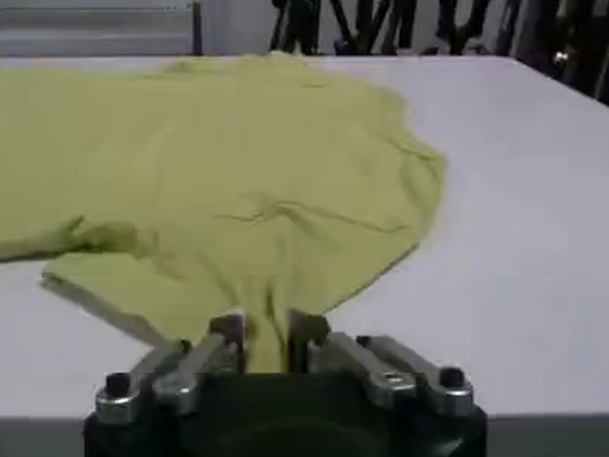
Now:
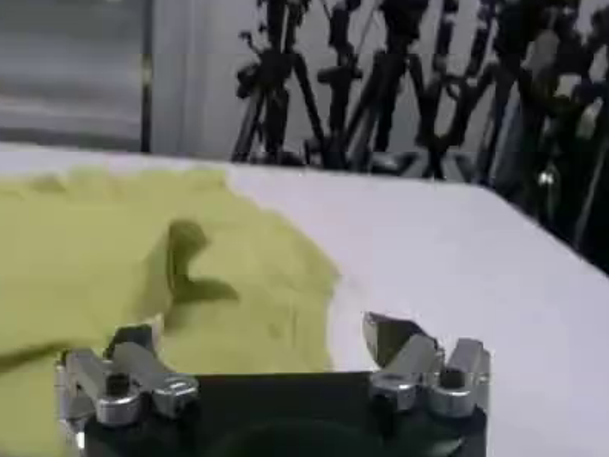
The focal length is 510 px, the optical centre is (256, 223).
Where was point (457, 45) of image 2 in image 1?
out of view
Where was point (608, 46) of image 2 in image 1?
out of view
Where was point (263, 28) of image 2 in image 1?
out of view
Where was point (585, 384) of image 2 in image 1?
[581, 159]
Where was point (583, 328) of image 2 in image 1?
[582, 134]
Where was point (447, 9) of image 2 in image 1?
out of view
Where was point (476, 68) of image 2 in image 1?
out of view
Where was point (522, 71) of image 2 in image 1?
out of view
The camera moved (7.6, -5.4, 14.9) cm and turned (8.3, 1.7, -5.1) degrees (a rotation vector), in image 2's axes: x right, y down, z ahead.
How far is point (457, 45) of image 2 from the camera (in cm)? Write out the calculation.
Match in image 1: out of view, so can't triangulate
Estimated depth: about 149.2 cm
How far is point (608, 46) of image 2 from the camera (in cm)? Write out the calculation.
Match in image 1: out of view, so can't triangulate
Estimated depth: about 119.3 cm
